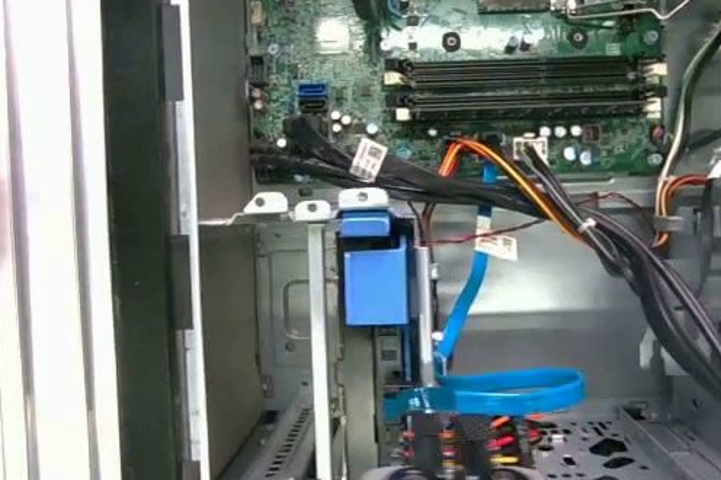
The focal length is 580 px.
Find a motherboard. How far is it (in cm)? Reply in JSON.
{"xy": [425, 12], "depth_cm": 34.1}
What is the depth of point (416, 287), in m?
0.214
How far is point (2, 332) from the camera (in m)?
0.364
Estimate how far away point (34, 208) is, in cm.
36.3
